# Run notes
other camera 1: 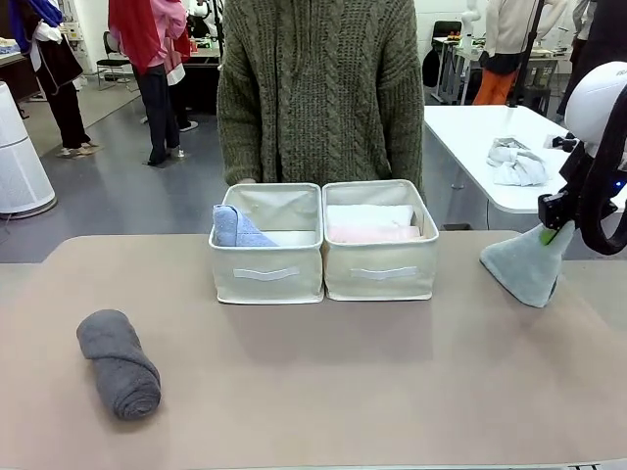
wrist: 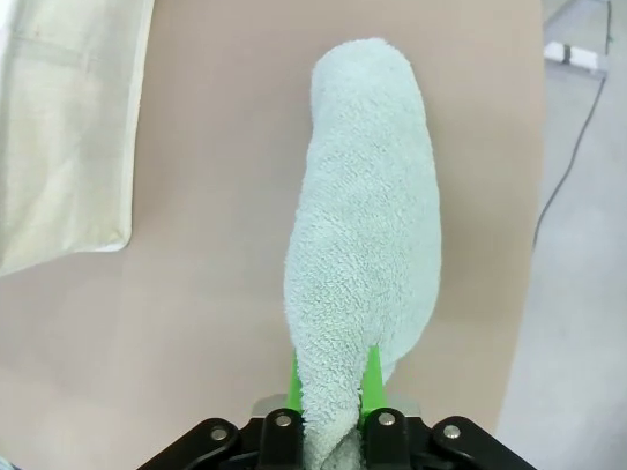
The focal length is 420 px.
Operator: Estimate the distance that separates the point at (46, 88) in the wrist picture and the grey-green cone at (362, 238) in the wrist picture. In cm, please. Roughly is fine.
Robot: around 21 cm
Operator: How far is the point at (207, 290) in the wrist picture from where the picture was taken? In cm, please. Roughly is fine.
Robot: around 32 cm
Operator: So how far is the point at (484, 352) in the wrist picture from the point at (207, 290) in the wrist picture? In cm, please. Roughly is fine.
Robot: around 22 cm
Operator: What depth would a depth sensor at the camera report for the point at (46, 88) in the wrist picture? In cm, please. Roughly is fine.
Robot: around 21 cm
